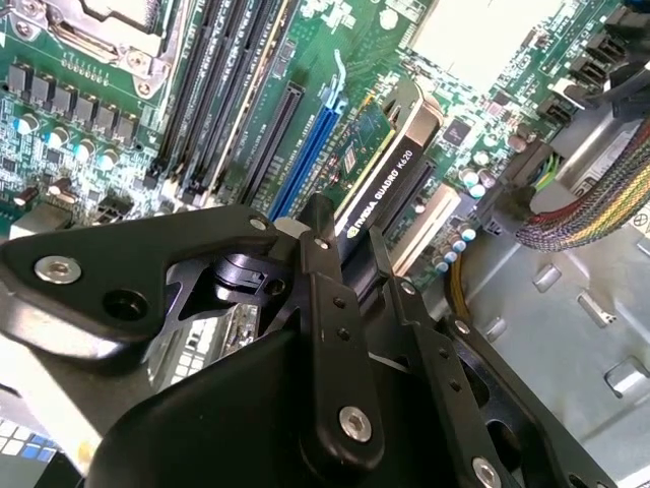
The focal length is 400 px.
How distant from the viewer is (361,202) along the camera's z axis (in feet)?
0.44

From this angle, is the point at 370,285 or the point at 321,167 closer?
the point at 370,285

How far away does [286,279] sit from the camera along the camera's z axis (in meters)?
0.11

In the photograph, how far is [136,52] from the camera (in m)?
0.19

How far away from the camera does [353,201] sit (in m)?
0.13

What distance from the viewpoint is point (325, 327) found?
0.266ft

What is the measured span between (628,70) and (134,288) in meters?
0.21

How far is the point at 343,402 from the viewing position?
0.217 feet

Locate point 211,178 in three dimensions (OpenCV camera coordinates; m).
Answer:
(-0.062, -0.036, 0.222)

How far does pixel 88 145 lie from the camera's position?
211 millimetres

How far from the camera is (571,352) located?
0.17m

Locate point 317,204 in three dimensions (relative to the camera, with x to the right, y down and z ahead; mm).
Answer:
(-2, -13, 139)

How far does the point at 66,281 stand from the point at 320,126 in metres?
0.17

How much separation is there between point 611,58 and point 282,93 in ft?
0.52

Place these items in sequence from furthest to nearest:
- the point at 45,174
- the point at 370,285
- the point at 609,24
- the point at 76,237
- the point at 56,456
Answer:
the point at 45,174 > the point at 609,24 > the point at 56,456 > the point at 370,285 > the point at 76,237

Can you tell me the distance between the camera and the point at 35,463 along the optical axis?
0.517 feet

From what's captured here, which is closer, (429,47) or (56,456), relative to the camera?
(56,456)

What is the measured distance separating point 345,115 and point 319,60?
0.03 meters

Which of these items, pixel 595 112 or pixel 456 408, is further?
pixel 595 112

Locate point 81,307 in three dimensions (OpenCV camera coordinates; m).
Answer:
(-0.037, 0.010, 0.061)

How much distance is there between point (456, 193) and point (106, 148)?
194mm

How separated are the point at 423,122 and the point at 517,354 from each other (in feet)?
0.43

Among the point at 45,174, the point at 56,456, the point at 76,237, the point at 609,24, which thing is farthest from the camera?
the point at 45,174
